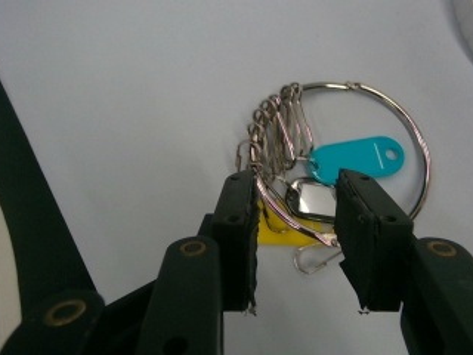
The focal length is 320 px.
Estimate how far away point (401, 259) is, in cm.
7.3
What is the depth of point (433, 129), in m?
0.166
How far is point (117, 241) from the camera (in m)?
0.175
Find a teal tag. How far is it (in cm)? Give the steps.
Location: (371, 156)
Edges: (310, 167), (402, 153)
Size in pixels = sqrt((402 - 310)**2 + (167 - 153)**2) = 93 px
Physical size ~ 4.7 cm
Distance = focal length * physical size / size in pixels = 320 * 4.7 / 93 = 16.2 cm
